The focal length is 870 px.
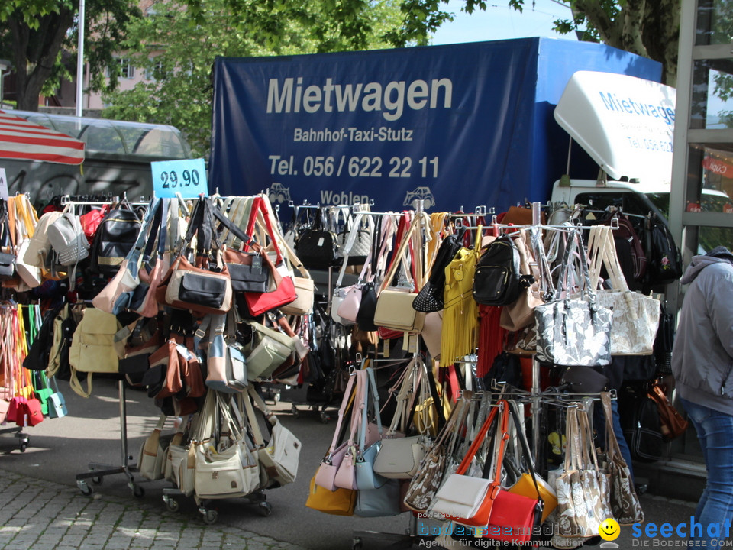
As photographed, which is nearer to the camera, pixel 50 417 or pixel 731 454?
pixel 731 454

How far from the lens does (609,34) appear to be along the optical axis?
1388 cm

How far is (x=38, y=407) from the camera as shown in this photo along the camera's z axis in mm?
7198

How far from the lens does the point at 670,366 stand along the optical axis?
6.12m

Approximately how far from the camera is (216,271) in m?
5.25

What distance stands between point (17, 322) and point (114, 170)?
9.28 metres

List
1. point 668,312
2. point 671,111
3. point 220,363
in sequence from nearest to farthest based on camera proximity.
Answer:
1. point 220,363
2. point 668,312
3. point 671,111

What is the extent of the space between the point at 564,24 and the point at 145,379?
15.3m

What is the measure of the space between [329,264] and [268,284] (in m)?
2.74

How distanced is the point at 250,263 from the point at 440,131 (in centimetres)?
373

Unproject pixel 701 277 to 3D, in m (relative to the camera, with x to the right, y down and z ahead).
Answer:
(1.75, 0.01, 4.54)

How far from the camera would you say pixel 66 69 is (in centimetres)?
3870

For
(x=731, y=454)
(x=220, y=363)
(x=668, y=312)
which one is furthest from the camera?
(x=668, y=312)

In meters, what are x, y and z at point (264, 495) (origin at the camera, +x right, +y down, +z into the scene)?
(-0.68, 1.47, 5.79)

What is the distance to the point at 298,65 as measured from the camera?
9.83 meters

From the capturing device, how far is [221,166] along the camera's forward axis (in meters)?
10.7

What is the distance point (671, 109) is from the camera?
357 inches

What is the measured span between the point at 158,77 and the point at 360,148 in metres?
28.1

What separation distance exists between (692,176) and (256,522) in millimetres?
3882

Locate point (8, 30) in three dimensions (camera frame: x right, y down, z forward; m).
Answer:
(-14.40, -9.80, 34.89)

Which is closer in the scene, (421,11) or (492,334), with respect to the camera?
(492,334)

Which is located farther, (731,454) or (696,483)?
(696,483)

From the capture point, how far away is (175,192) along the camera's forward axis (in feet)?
19.2
